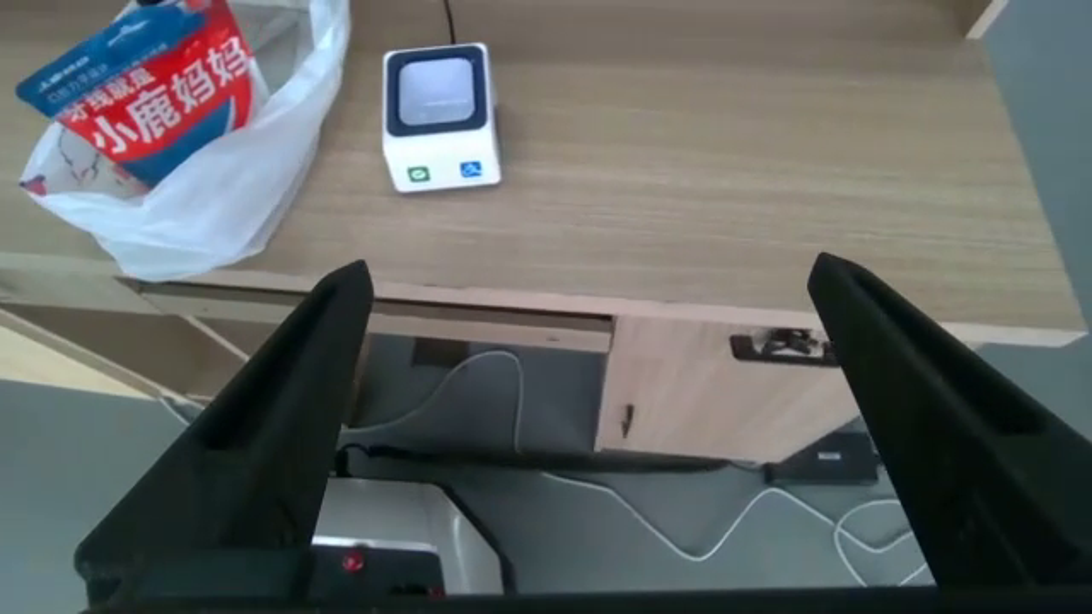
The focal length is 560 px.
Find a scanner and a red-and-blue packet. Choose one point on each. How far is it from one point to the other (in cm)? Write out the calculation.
Scanner: pixel (444, 167), depth ≈ 45.9 cm
Red-and-blue packet: pixel (151, 103), depth ≈ 40.1 cm
Gap in the image plane ≈ 20.8 cm
Depth gap = 45.9 − 40.1 = 5.8 cm
Distance = √(gap in the image plane² + depth gap²) = √(20.8² + 5.8²) = 21.6 cm
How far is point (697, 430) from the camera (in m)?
0.78
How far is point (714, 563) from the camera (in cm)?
103.7
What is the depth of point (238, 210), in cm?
44.2
